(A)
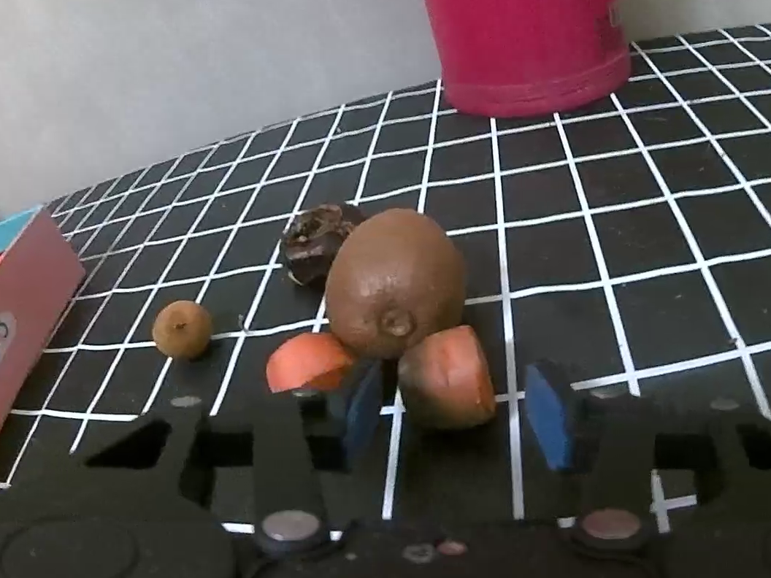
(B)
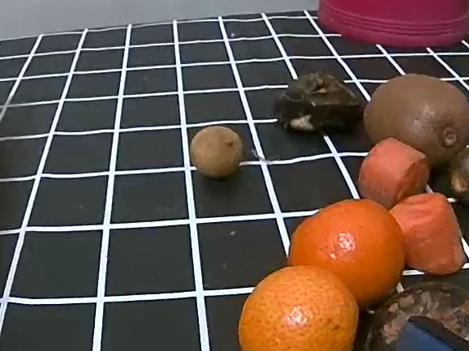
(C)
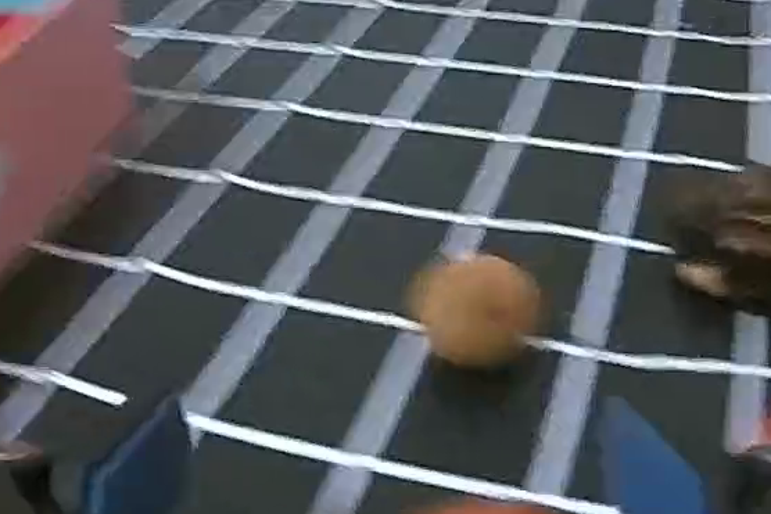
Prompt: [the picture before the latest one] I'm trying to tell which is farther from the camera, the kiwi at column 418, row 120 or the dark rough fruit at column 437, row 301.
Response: the kiwi

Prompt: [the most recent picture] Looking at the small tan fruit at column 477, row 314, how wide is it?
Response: approximately 0.030 m

